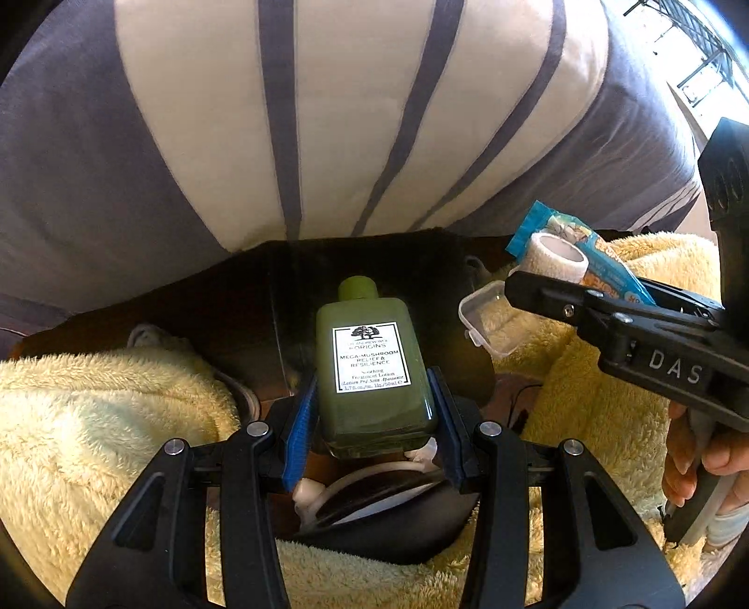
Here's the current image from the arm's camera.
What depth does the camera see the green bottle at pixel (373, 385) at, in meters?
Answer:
About 0.097 m
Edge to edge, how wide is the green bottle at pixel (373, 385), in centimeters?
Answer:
About 3.8 cm
